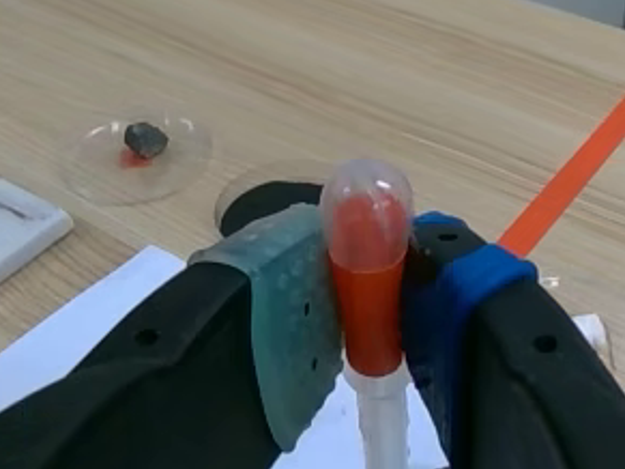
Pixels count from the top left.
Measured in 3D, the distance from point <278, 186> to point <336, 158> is 45 mm.
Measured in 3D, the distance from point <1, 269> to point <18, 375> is 70 mm.
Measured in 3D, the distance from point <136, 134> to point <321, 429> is 244 mm.
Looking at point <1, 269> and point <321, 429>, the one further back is point <1, 269>.
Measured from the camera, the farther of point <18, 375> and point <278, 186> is point <278, 186>.
